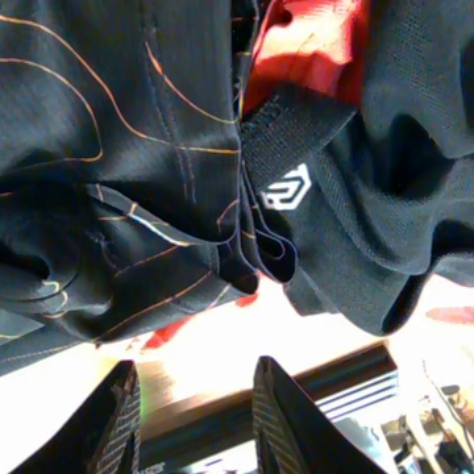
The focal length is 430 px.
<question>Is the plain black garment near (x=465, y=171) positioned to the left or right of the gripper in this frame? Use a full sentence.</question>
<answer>Aligning the TCP with the plain black garment near (x=465, y=171) requires a shift to the right.</answer>
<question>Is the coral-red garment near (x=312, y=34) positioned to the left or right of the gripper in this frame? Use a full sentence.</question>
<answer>Aligning the TCP with the coral-red garment near (x=312, y=34) requires a shift to the right.</answer>
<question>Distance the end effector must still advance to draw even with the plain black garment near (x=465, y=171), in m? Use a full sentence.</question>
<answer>The gripper's remaining advance to be level with the plain black garment near (x=465, y=171) is 0.056 m.</answer>
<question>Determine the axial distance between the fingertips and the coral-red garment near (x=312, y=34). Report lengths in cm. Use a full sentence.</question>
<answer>The axial distance from the jaws to the coral-red garment near (x=312, y=34) is 5.7 cm.</answer>
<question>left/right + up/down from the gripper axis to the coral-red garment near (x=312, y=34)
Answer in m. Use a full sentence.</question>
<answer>The gripper should go 0.032 m to the right and 0.073 m up.</answer>
